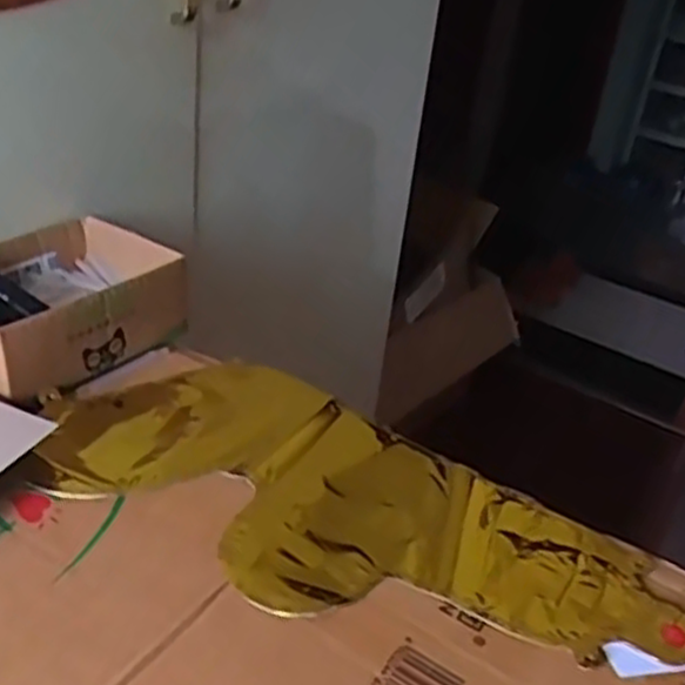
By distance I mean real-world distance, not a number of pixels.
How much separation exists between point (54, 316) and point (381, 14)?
3.456ft

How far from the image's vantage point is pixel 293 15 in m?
1.66

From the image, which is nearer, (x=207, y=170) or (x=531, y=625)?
(x=531, y=625)

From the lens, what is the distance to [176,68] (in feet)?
2.73

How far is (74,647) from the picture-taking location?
0.45m

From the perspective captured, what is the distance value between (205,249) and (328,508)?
1637 mm

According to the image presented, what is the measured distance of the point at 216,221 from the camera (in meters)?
2.07

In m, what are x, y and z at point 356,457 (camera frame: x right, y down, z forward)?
(0.010, 0.082, 0.614)

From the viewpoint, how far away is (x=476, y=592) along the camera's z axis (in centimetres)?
53.6

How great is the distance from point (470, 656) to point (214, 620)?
146 millimetres

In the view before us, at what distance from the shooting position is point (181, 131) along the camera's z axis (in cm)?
87.8

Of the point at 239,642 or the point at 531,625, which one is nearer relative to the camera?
the point at 239,642

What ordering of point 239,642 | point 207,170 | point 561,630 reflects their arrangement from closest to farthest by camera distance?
point 239,642
point 561,630
point 207,170

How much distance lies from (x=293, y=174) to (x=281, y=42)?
317mm

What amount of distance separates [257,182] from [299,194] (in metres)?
0.10

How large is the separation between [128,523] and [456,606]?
0.682 ft

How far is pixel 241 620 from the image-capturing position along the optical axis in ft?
1.57

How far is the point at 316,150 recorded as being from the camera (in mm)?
1876

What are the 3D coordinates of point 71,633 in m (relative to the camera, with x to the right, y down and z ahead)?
(-0.147, 0.157, 0.458)

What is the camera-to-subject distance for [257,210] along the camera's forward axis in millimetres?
2043

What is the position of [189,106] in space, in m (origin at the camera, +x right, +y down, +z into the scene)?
(-0.150, -0.230, 0.859)

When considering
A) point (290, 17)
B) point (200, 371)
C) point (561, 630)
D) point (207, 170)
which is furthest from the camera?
point (207, 170)

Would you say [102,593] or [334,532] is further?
[334,532]
